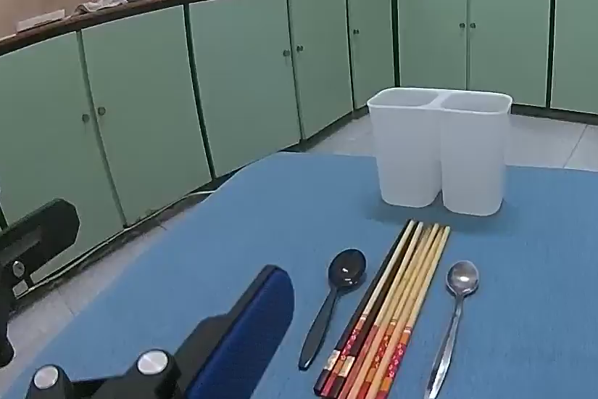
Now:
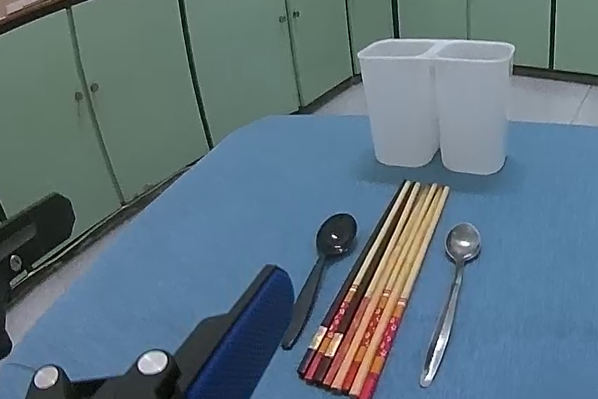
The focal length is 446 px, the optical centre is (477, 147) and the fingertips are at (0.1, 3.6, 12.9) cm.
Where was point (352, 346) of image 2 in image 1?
[363, 368]
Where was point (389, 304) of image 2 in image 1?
[396, 332]
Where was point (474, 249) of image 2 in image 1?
[473, 283]
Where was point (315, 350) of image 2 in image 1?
[330, 371]
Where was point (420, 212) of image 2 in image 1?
[423, 249]
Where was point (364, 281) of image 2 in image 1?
[373, 311]
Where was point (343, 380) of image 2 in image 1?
[355, 397]
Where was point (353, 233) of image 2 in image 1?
[362, 267]
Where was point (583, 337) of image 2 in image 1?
[573, 362]
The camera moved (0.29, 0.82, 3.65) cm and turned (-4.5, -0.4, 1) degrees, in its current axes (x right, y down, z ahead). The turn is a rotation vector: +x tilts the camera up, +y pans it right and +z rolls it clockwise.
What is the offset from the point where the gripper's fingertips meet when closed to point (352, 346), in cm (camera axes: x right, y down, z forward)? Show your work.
Match in image 1: (363, 368)
Lens distortion: too large to triangulate
Depth by eye ≈ 25.3 cm
Right of the camera ≈ -7.9 cm
Down from the camera ≈ 12.5 cm
From the fingertips = (right, down, depth) − fingertips = (-7.9, 12.5, 25.3) − (0.1, 3.6, 12.9) = (-8.0, 8.9, 12.4) cm
Would the fingertips close on that exact spot? no
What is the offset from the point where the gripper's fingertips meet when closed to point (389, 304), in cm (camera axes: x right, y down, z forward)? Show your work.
Match in image 1: (396, 332)
Lens distortion: too large to triangulate
Depth by eye ≈ 28.7 cm
Right of the camera ≈ -6.0 cm
Down from the camera ≈ 10.7 cm
From the fingertips = (right, down, depth) − fingertips = (-6.0, 10.7, 28.7) − (0.1, 3.6, 12.9) = (-6.1, 7.1, 15.8) cm
Would the fingertips close on that exact spot? no
